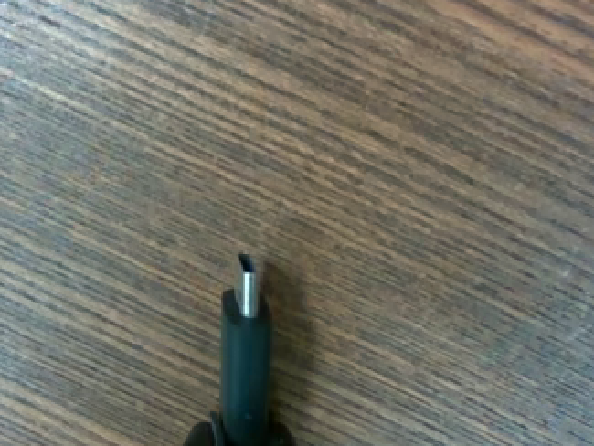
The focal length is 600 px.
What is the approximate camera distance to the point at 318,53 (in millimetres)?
85

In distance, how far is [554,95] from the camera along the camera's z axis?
8.5 centimetres

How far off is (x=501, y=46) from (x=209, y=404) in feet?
0.227

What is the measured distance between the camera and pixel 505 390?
0.093 m

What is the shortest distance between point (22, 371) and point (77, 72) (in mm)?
50

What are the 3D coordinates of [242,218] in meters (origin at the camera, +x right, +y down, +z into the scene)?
(-0.008, -0.001, 0.089)

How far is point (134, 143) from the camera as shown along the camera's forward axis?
0.087 meters

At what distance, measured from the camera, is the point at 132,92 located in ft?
0.283

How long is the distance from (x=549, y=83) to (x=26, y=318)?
0.086 meters

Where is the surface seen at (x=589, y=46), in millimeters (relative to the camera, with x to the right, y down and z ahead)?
(39, -24, 84)

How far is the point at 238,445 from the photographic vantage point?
0.296 feet

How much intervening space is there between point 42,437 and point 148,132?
56 millimetres

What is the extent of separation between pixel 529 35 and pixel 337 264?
0.041m

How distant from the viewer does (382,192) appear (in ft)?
0.289

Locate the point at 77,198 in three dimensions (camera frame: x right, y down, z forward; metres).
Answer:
(-0.034, -0.004, 0.089)

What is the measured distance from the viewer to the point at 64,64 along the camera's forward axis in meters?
0.086

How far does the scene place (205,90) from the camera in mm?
86

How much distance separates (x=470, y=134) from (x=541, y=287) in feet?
0.082
